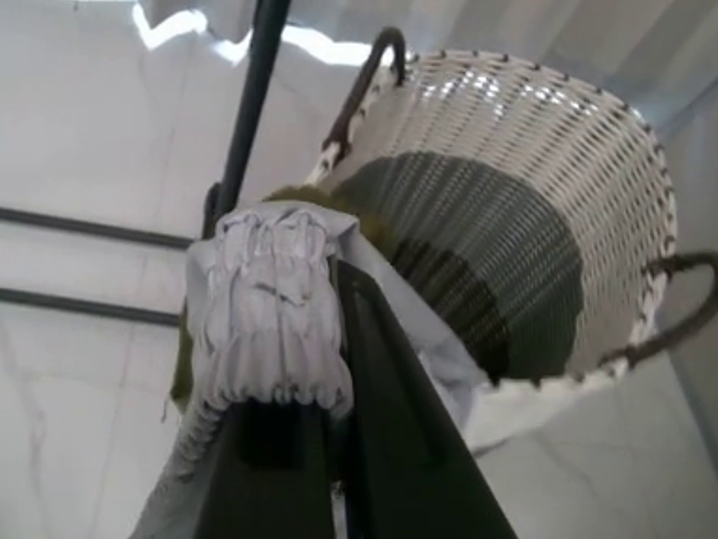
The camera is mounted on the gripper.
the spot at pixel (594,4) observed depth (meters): 1.336
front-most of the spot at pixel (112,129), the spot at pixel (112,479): spot at pixel (112,479)
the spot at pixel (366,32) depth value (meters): 1.347
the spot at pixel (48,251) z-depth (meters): 0.883
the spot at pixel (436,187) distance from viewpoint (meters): 0.830
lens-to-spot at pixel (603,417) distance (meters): 1.061
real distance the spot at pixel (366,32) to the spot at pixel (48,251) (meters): 0.824
